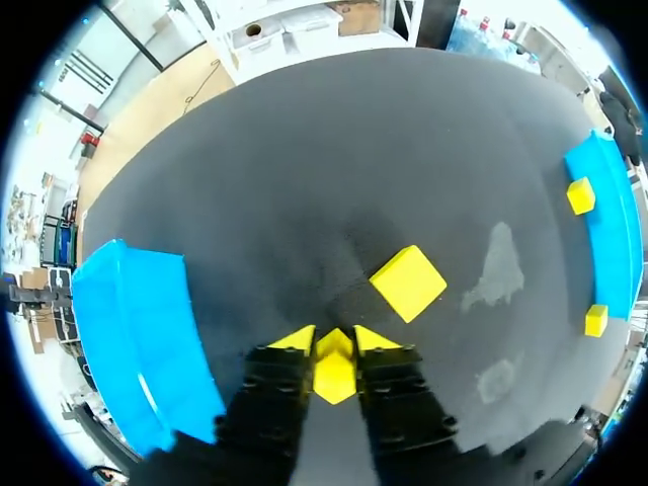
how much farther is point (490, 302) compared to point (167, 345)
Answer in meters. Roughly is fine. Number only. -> 0.03
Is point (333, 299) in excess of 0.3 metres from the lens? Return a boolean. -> false
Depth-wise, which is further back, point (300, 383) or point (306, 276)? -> point (306, 276)
